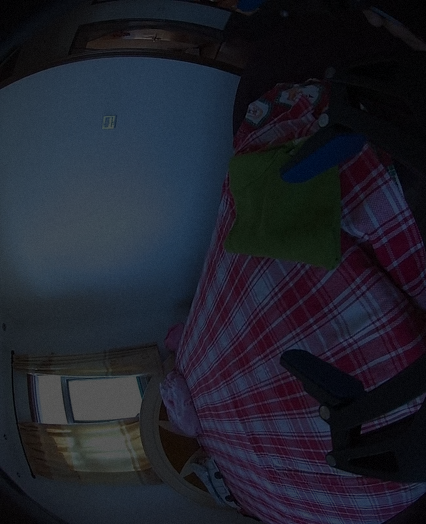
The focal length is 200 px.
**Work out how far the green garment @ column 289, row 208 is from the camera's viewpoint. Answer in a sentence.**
Seen from the camera, the green garment @ column 289, row 208 lies at a depth of 11.3 in.

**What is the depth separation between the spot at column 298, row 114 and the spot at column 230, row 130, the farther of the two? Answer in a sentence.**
Taking the spot at column 298, row 114 as the reference, the spot at column 230, row 130 is farther away by 33.1 in.

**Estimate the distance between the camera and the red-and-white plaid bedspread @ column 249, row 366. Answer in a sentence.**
Relative to the camera, the red-and-white plaid bedspread @ column 249, row 366 sits at a depth of 20.9 in.

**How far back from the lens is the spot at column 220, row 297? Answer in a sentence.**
The spot at column 220, row 297 sits 26.1 in from the camera.

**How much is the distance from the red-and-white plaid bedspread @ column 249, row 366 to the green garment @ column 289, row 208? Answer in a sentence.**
The 3D distance between the red-and-white plaid bedspread @ column 249, row 366 and the green garment @ column 289, row 208 comes to 17.8 in.

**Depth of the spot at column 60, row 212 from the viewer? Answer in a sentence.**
The spot at column 60, row 212 has a depth from the camera of 40.7 in.

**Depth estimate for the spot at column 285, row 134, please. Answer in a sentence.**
From the viewpoint of this photo, the spot at column 285, row 134 is 12.9 in away.

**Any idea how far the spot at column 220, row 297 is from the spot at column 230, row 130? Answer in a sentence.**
The spot at column 220, row 297 and the spot at column 230, row 130 sit about 45.1 in from each other.

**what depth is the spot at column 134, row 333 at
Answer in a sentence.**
From the lens, the spot at column 134, row 333 is about 80.4 in away.

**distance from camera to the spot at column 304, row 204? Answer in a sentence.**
In this image, the depth of the spot at column 304, row 204 is roughly 10.5 in.

